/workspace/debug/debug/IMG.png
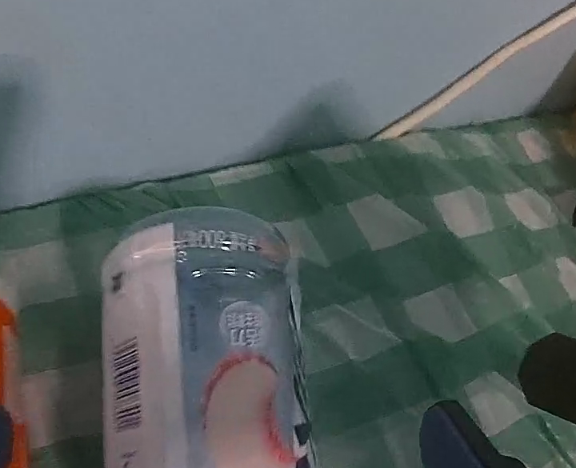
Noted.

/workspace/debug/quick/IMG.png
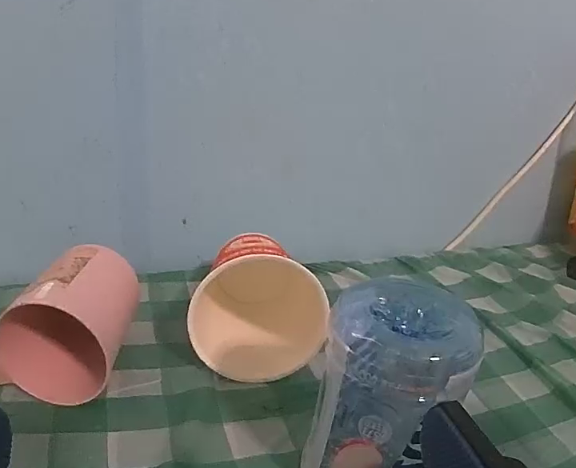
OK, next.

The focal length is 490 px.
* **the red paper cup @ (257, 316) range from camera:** 351 mm
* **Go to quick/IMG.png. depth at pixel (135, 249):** 426 mm
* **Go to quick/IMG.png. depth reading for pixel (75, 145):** 372 mm
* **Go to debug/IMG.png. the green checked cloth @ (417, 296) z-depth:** 241 mm
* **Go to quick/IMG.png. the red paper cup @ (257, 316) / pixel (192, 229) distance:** 125 mm
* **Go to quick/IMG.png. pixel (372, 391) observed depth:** 187 mm
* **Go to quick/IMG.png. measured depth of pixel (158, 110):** 386 mm
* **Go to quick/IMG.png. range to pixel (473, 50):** 470 mm
